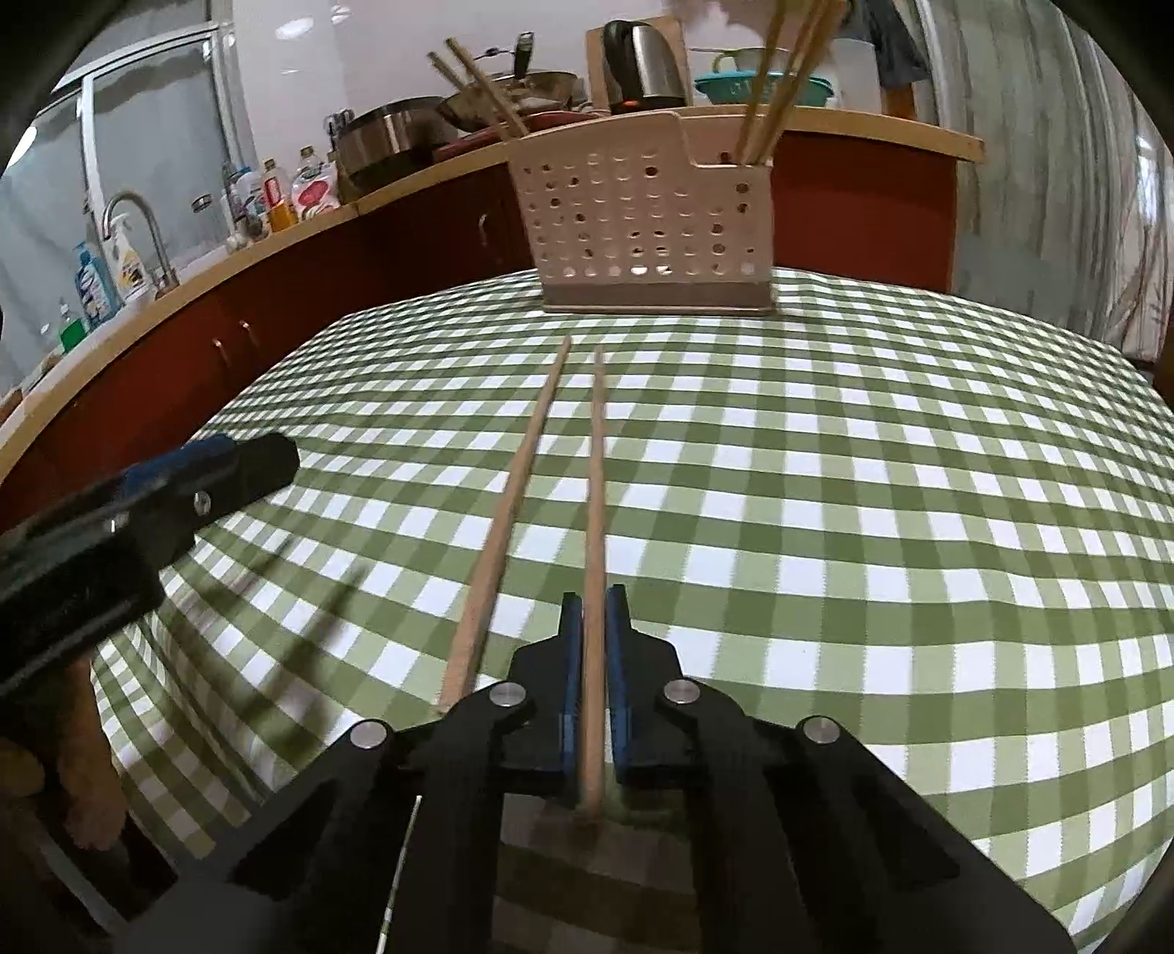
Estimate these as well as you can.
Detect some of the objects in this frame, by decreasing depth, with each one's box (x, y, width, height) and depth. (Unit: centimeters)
orange sauce bottle: [263, 159, 34, 74], 79.3 cm
stainless steel pot: [337, 97, 122, 97], 72.5 cm
beige plastic basket: [508, 110, 265, 204], 25.6 cm

